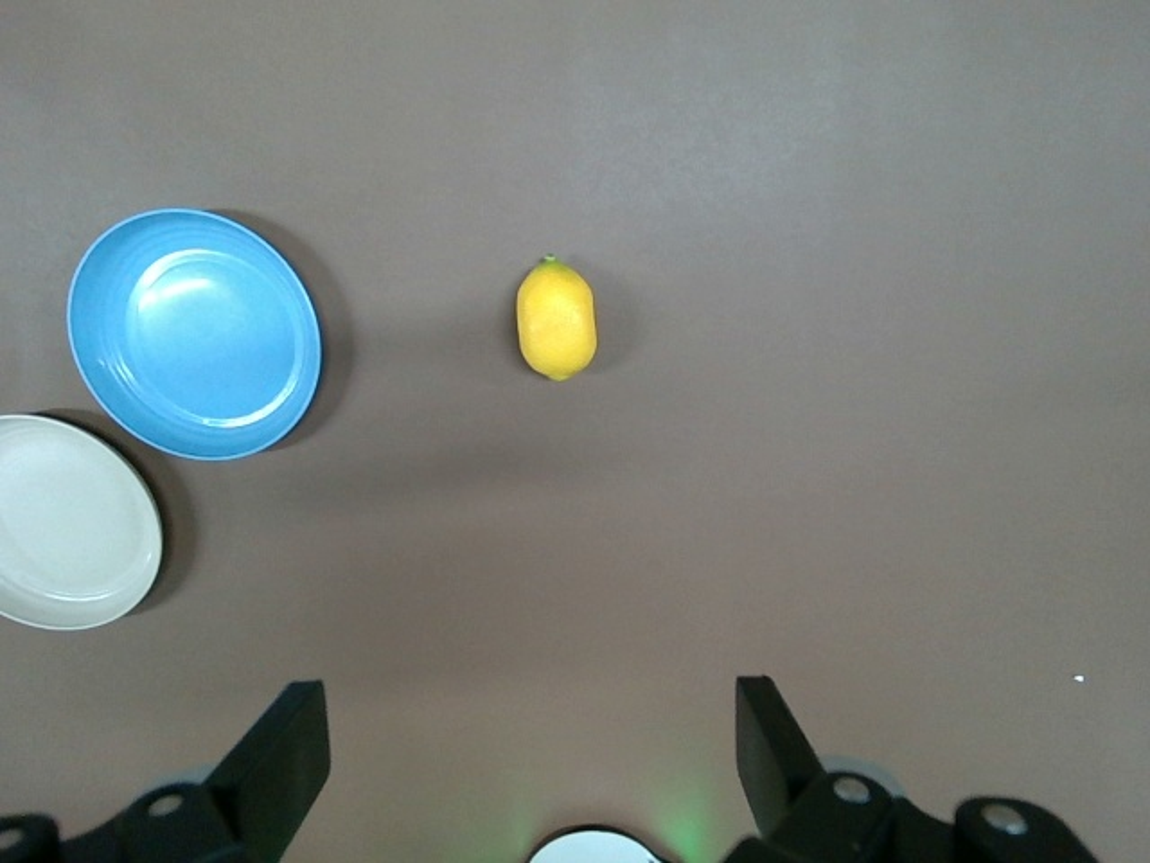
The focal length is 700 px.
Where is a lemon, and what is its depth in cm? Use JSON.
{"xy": [552, 304], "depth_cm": 50.0}
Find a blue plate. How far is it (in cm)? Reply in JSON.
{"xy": [193, 328], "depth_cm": 55.5}
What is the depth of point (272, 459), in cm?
59.4
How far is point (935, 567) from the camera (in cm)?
61.5
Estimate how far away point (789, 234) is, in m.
0.536
